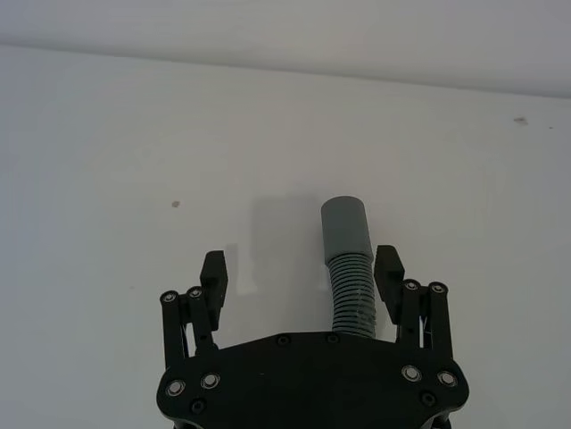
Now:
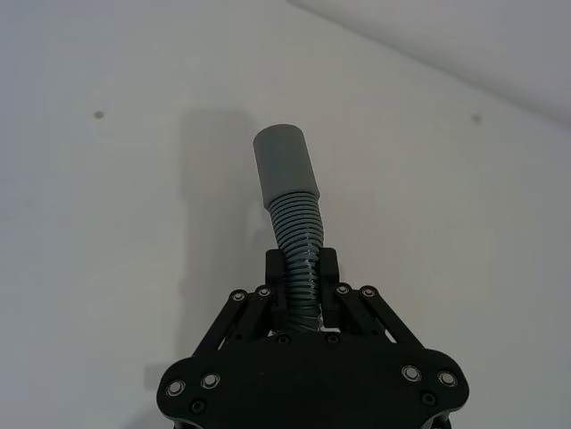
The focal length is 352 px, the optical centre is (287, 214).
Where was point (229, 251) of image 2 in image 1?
[299, 300]
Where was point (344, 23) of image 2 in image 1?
[357, 81]
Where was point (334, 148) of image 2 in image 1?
[374, 187]
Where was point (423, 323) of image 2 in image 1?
[515, 336]
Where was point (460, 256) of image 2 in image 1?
[535, 258]
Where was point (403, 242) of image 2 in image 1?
[468, 257]
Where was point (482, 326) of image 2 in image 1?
out of view
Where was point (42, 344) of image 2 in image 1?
[150, 416]
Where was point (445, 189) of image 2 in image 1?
[496, 196]
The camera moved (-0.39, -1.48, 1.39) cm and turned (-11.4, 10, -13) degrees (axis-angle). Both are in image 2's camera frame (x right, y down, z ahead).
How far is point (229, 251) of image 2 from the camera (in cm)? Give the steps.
Same point in image 1: (299, 300)
Lens distortion: small
Without the rotation = (299, 300) rotated by (11.4, -10, 13) degrees = (226, 223)
Disparity in y = 223 - 251 = -28 px
Pixels from centre = 223 - 214 = 9 px
Depth = (focal length * move down - pixels from centre * move ahead) / disparity = (352 * (-1.48) - 9 * 1.39) / (-28) = (-520.96 - 12.51) / (-28) = -533.47 / (-28) = 19.1 cm
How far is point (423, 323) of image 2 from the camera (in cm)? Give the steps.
Same point in image 1: (515, 336)
Lens distortion: small
Without the rotation = (515, 336) rotated by (11.4, -10, 13) degrees = (406, 290)
Disparity in y = 290 - 323 = -33 px
Pixels from centre = 290 - 214 = 76 px
Depth = (focal length * move down - pixels from centre * move ahead) / disparity = (352 * (-1.48) - 76 * 1.39) / (-33) = (-520.96 - 105.64) / (-33) = -626.6 / (-33) = 19.0 cm
